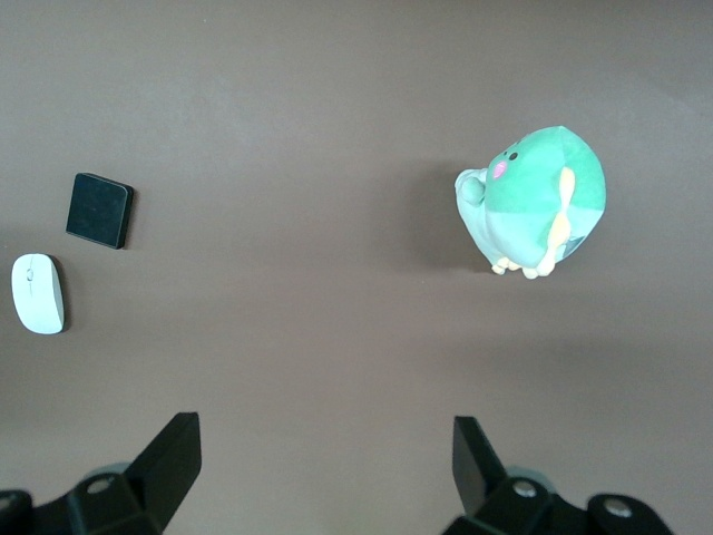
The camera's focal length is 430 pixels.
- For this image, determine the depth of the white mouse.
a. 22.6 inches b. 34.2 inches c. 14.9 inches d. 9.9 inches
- a
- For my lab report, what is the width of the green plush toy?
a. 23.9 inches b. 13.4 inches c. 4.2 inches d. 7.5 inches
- c
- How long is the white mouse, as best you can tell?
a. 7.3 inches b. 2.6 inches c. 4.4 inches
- c
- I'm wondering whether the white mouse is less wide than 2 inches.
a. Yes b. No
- b
